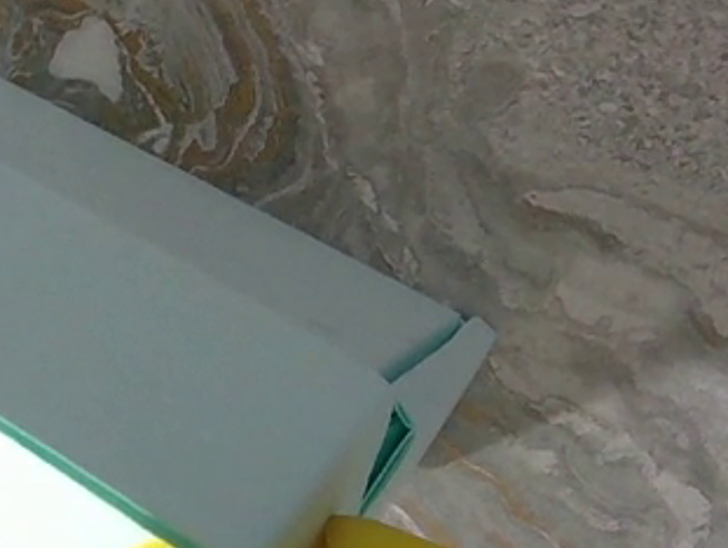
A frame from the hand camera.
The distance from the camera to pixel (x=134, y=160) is 19.9 centimetres.
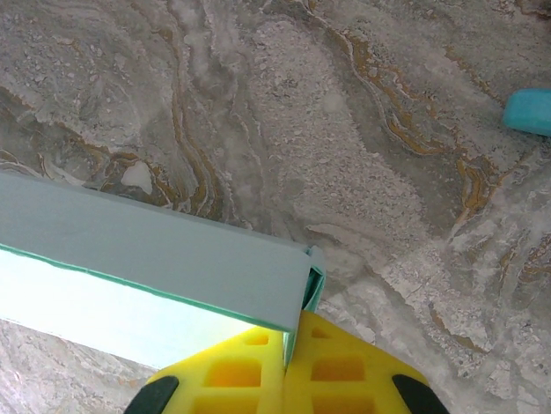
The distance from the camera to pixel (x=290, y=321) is 7.2 centimetres.
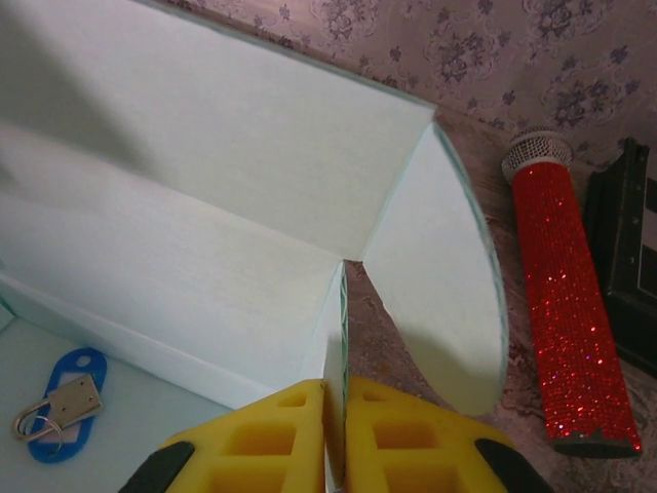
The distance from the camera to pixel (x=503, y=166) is 31.5 centimetres.
